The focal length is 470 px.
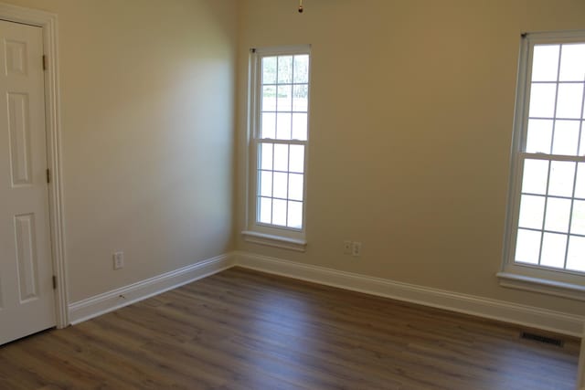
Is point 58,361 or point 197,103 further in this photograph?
point 197,103

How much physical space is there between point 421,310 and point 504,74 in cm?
198

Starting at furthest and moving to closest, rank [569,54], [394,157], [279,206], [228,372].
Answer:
1. [279,206]
2. [394,157]
3. [569,54]
4. [228,372]

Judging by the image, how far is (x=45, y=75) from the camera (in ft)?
10.3

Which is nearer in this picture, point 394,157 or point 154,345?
point 154,345

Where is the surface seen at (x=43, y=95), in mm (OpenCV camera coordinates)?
(-1650, -660, 3145)

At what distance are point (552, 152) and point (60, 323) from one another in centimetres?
381

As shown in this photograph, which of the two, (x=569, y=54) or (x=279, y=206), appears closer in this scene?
(x=569, y=54)

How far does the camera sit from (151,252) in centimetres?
409

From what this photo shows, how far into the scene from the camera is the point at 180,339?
330cm

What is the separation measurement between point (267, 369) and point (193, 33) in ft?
9.72

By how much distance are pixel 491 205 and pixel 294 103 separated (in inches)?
79.7

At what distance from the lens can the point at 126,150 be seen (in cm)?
376

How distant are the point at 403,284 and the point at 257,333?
1.46 meters

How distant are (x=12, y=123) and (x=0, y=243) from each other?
0.76 metres

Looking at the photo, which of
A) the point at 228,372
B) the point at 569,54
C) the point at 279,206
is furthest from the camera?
the point at 279,206

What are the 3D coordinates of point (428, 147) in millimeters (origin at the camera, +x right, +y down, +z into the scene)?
(1129, -395, 3947)

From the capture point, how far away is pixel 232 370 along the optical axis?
2895 millimetres

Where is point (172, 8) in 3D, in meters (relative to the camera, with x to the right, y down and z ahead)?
(-1.02, -1.58, 4.04)

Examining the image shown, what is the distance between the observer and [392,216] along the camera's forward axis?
417 cm

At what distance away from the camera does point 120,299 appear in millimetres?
3830

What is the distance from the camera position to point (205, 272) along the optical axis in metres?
4.69

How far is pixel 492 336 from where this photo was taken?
11.4 feet
